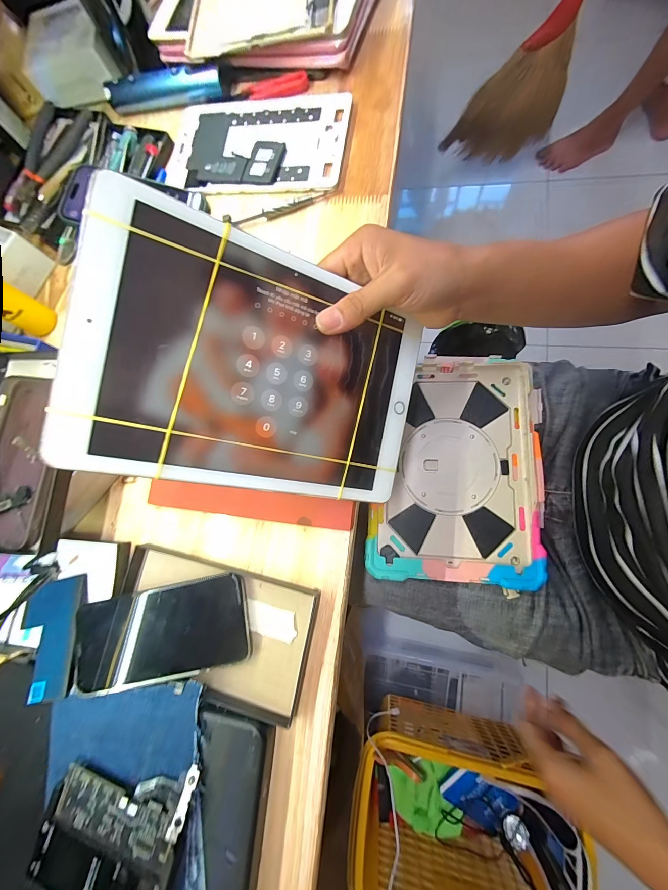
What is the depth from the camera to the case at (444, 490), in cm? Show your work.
Edges: (454, 357), (454, 582)
True span across the view ≈ 26.1 cm
Apparent span = 582 − 357 = 225 px
Focal length ≈ 320 px
Depth = focal length × true span ÷ apparent span = 320 × 26.1 ÷ 225 = 37.1 cm
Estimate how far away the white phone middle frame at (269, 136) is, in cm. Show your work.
Edges: (173, 148), (346, 142)
True span across the view ≈ 20.0 cm
Apparent span = √((346 − 173)² + (148 − 142)²) = 173 px
Depth = focal length × true span ÷ apparent span = 320 × 20.0 ÷ 173 = 37.0 cm
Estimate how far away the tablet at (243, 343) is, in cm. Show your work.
Edges: (65, 318), (412, 382)
True span across the view ≈ 25.1 cm
Apparent span = √((412 − 65)² + (382 − 318)²) = 353 px
Depth = focal length × true span ÷ apparent span = 320 × 25.1 ÷ 353 = 22.8 cm
